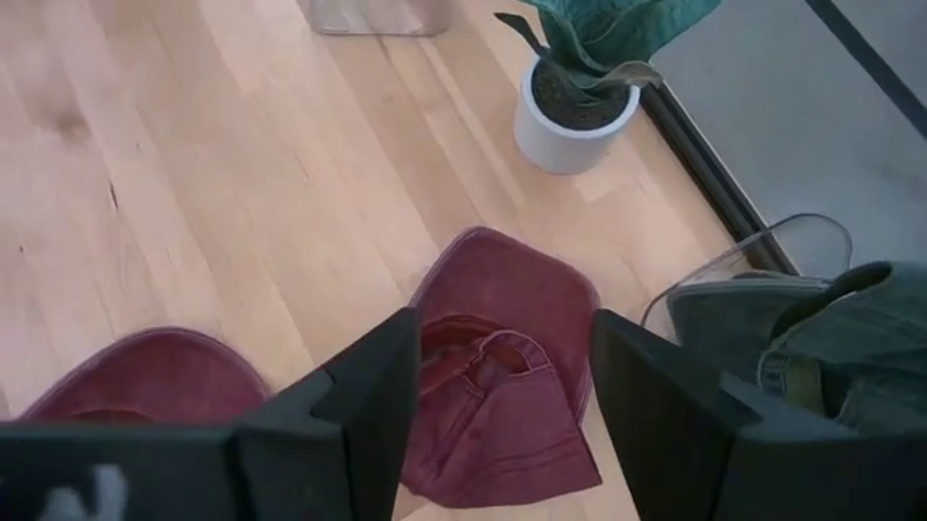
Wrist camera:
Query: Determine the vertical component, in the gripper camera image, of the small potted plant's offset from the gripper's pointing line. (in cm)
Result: 1.3 cm up
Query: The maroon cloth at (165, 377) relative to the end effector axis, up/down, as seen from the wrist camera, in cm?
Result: 16.5 cm down
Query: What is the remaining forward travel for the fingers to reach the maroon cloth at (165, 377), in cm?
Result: 22.2 cm
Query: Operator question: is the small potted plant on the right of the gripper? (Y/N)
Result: Y
